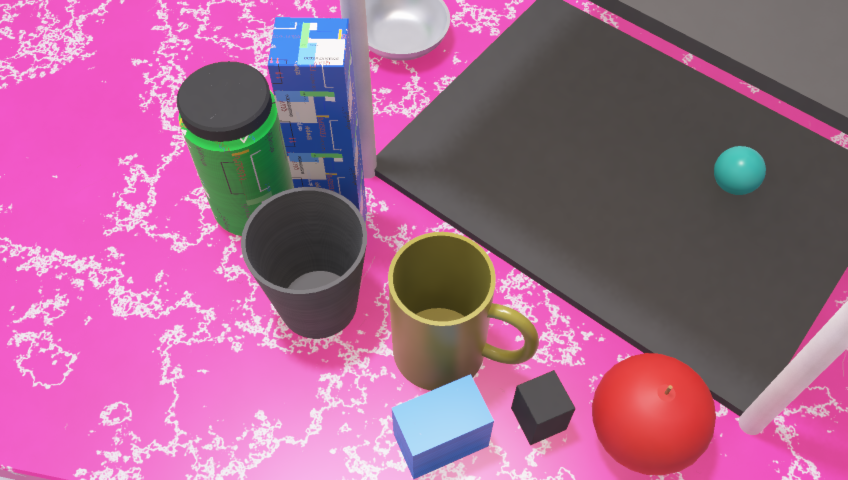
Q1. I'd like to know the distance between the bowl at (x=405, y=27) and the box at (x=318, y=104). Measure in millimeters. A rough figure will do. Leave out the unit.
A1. 308

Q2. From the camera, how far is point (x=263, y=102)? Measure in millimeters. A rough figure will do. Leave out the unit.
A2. 585

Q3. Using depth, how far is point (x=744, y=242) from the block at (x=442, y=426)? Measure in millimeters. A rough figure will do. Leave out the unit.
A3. 301

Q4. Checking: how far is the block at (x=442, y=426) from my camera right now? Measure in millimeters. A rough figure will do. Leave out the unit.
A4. 552

